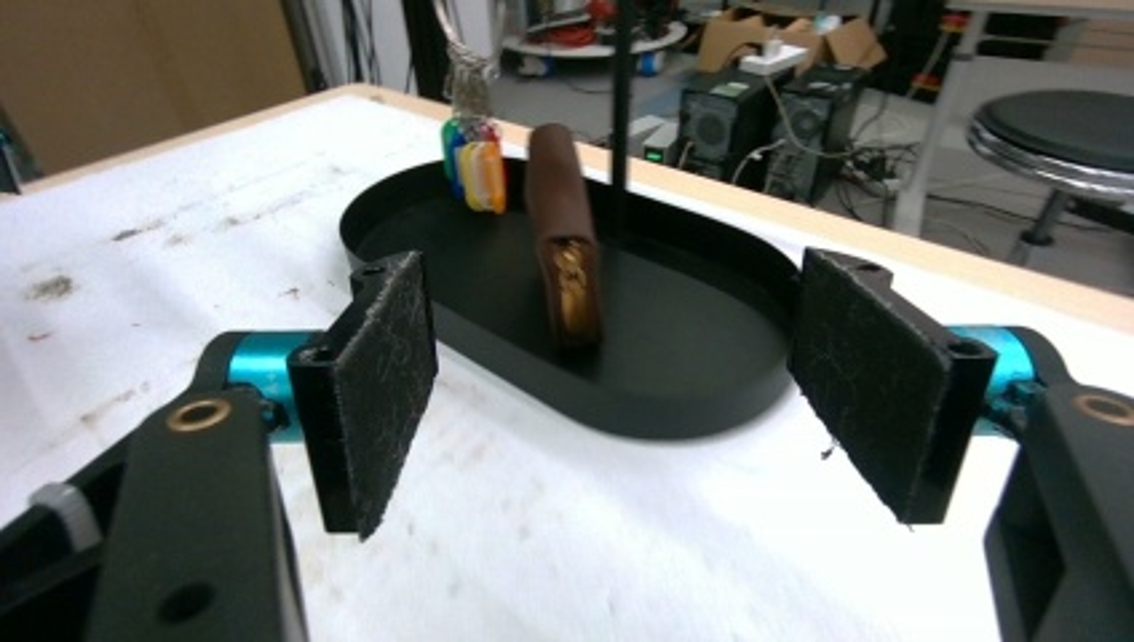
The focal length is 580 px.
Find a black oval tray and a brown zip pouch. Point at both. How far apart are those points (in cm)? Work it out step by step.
Black oval tray: pixel (683, 375), depth ≈ 28.6 cm
Brown zip pouch: pixel (557, 201), depth ≈ 25.7 cm
Offset in the image plane ≈ 10.0 cm
Depth offset = 28.6 - 25.7 = 2.9 cm
Straight-line distance = √(offset in the image plane² + depth offset²) = √(10.0² + 2.9²) = 10.4 cm
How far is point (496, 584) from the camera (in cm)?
20.9
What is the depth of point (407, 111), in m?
0.601
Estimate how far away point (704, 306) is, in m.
0.329
